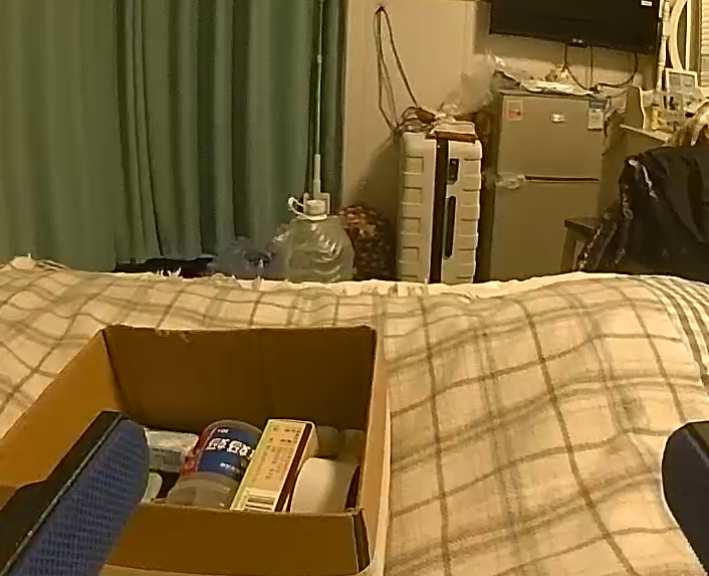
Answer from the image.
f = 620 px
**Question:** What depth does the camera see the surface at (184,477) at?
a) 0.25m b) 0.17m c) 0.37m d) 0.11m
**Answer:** c) 0.37m

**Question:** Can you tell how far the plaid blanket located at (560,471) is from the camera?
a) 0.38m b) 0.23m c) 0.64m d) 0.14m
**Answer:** a) 0.38m

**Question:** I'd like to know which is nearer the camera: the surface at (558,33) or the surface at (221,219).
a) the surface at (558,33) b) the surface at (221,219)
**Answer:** a) the surface at (558,33)

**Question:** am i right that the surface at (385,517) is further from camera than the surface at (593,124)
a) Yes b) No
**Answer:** b) No

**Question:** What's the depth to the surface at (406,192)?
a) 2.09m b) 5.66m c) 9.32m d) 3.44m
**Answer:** a) 2.09m

